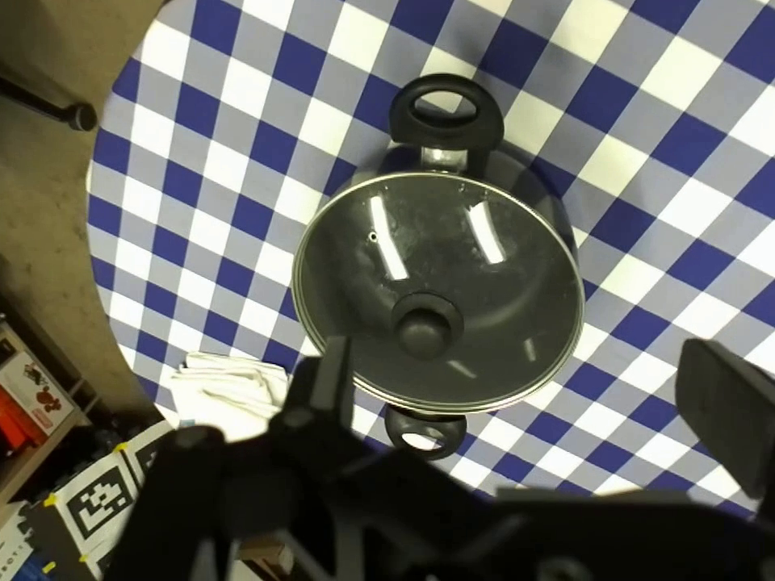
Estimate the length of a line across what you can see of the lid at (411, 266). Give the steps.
Actual span ≈ 24.2 cm
Edge pixels: (334, 197), (543, 384)
Span in pixels = √((543 - 334)² + (384 - 197)²) = 280 px
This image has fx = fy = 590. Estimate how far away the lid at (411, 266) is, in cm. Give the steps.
Distance from the camera = focal length · actual span / span in pixels = 590 · 24.2 / 280 = 51.0 cm
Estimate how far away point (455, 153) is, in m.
0.43
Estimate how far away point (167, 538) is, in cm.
8.5
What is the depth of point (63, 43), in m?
1.47
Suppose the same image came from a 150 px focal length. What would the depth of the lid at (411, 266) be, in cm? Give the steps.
Distance from the camera = focal length · actual span / span in pixels = 150 · 24.2 / 280 = 13.0 cm
